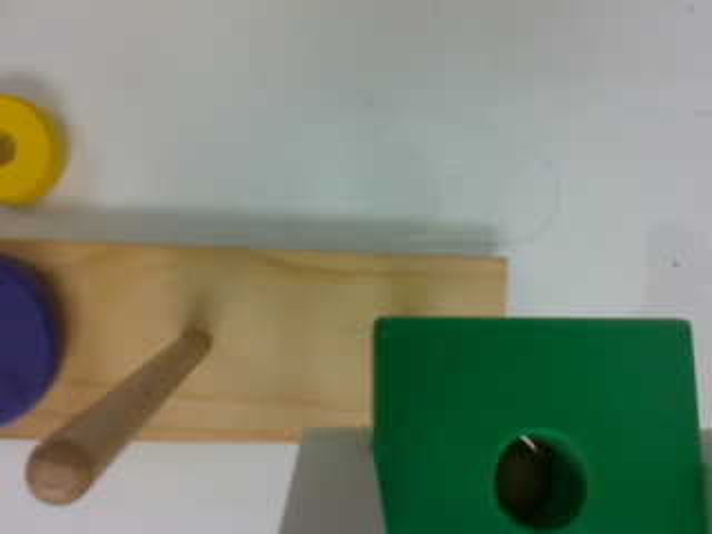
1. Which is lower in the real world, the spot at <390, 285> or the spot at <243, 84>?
The spot at <243, 84>.
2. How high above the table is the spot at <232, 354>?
Around 0.020m.
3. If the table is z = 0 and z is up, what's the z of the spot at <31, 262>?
Around 0.021m.
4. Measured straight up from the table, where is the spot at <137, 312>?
Around 0.020m.
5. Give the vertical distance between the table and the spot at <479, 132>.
Around 0.000m.
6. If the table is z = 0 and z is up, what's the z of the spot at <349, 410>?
Around 0.020m.
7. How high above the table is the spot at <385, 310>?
Around 0.021m.
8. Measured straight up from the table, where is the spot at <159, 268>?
Around 0.021m.
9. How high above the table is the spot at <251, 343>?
Around 0.020m.
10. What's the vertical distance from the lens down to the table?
Around 0.324m.
